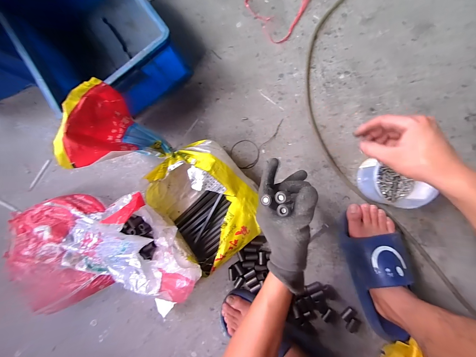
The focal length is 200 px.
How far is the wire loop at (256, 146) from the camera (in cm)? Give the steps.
Edges: (230, 149), (282, 122)
Physical span ~ 15.0 cm
Span in pixels = sqrt((282 - 230)**2 + (149 - 122)**2) = 59 px
Distance from the camera = focal length * physical span / span in pixels = 200 * 15.0 / 59 = 50.8 cm
